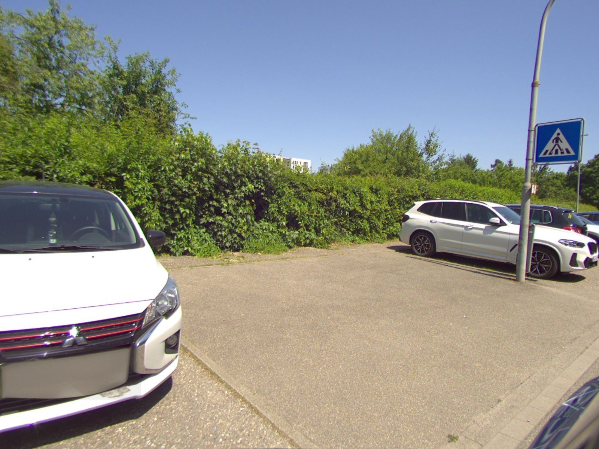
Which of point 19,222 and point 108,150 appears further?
point 108,150

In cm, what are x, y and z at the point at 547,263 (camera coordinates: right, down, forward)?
(550, 83, 865)

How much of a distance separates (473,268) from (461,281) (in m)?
1.77

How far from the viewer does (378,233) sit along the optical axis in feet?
43.1

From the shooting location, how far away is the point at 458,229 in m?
10.2

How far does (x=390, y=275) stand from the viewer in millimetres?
7620

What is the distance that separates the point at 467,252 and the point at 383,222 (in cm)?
437

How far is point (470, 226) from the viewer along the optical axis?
34.6 feet

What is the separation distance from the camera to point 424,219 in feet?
36.0

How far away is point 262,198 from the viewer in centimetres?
992

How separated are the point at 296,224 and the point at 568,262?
6.44 m

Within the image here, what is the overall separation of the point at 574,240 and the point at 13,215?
10.2 m

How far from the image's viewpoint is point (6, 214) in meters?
3.62

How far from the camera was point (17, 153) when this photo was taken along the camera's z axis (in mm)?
6265

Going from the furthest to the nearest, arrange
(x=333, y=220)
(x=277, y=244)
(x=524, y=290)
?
1. (x=333, y=220)
2. (x=277, y=244)
3. (x=524, y=290)

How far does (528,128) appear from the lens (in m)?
7.93

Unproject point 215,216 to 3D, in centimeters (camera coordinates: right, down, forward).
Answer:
(-197, -18, 863)

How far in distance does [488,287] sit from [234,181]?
5.85 metres

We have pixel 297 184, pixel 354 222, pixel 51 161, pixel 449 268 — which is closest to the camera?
pixel 51 161

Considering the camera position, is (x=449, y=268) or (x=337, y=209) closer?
(x=449, y=268)

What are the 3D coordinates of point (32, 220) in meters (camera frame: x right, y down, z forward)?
(-3.27, -0.04, 4.35)

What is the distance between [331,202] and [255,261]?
15.3 ft

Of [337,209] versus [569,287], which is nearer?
[569,287]
